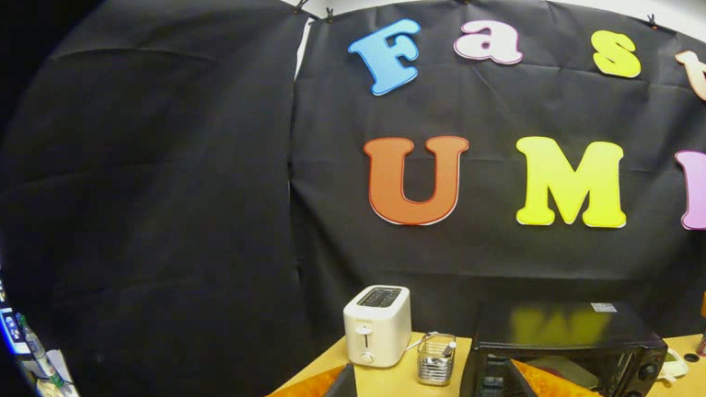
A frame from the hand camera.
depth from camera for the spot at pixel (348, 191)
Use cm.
89 cm
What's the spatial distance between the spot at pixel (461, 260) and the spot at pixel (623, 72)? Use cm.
92 cm
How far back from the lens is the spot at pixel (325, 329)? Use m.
0.89 m
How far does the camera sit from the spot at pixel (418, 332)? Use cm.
70 cm
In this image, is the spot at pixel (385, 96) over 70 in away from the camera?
Nope
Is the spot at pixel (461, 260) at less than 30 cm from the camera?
Nope
